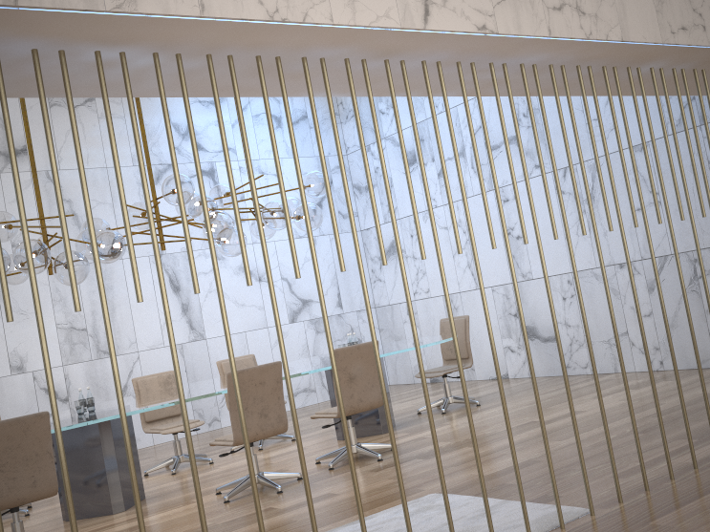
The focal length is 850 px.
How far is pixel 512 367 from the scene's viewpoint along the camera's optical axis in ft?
37.0

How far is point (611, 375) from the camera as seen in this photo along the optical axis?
32.2 ft

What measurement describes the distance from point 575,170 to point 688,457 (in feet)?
17.4

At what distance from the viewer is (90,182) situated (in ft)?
36.5

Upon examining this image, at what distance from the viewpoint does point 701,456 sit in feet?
17.5

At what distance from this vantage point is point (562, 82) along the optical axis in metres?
5.56

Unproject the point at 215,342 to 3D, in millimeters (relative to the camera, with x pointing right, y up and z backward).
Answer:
(-1954, -1071, -11831)

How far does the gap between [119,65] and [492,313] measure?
848 centimetres

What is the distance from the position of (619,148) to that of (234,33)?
262 centimetres

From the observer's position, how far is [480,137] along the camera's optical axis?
11259 mm

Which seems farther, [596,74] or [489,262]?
[489,262]

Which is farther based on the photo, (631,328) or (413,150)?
(413,150)

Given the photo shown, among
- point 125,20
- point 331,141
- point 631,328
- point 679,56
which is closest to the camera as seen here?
point 125,20

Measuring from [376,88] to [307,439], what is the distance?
5.22 m

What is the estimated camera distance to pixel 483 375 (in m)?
11.7

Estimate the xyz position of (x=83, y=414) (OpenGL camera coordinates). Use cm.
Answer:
(-228, -125, -709)

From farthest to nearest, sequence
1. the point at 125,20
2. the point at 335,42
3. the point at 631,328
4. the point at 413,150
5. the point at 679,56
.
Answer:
the point at 413,150 → the point at 631,328 → the point at 679,56 → the point at 335,42 → the point at 125,20

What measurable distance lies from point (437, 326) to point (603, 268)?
762 centimetres

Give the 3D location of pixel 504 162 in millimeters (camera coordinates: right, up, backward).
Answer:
(1922, 1331, -10973)

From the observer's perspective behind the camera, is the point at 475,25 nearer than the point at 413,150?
Yes

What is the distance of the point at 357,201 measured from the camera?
13.6 metres

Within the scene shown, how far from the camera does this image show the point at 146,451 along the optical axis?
1064cm

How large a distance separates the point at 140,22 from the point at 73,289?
1035 mm
